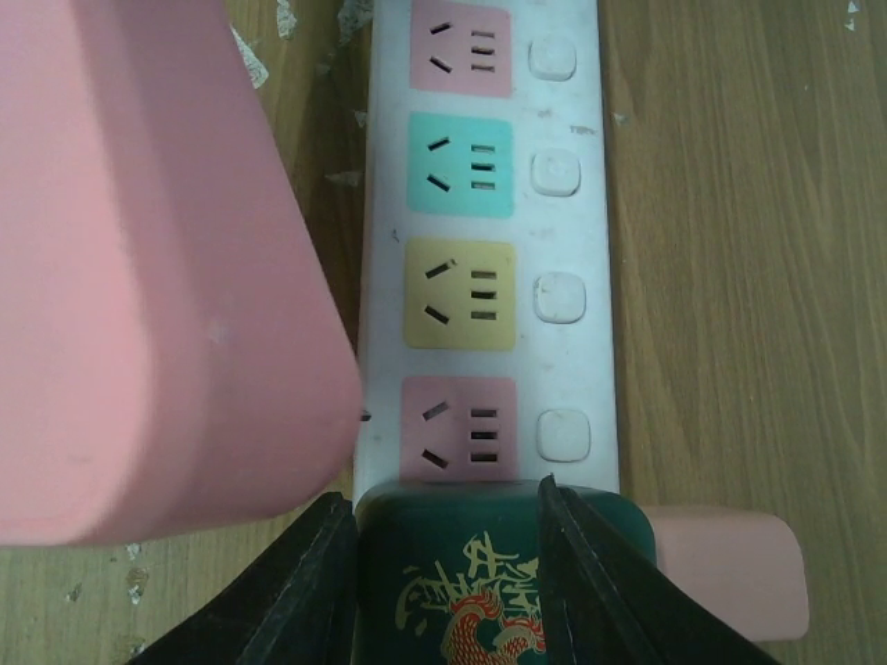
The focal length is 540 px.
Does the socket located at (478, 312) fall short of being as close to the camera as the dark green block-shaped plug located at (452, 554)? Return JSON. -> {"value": "yes"}
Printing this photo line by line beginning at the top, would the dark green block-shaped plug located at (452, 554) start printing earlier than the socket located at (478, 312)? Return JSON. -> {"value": "no"}
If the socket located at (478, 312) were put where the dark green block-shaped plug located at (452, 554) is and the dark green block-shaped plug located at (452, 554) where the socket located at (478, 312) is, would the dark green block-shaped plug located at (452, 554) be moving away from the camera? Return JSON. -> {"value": "yes"}
